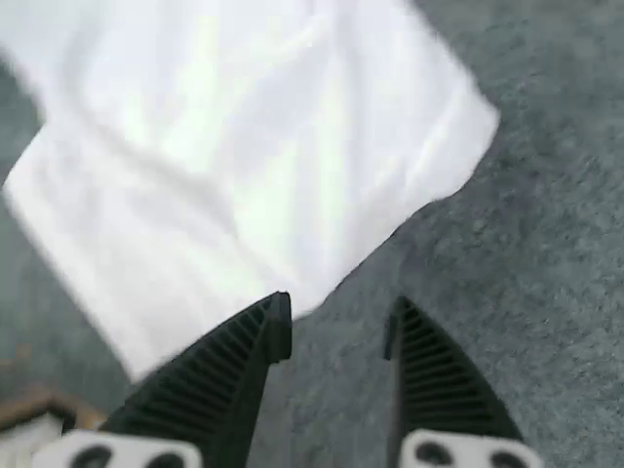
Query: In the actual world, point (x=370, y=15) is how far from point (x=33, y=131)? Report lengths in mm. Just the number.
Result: 160
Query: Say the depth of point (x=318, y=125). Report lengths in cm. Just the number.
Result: 21
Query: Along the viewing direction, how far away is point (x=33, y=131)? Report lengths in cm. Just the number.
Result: 20
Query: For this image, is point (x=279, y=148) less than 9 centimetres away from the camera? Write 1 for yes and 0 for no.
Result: 0
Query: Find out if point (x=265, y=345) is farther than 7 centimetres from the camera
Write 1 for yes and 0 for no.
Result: 1
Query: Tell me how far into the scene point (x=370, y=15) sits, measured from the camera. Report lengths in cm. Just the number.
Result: 20
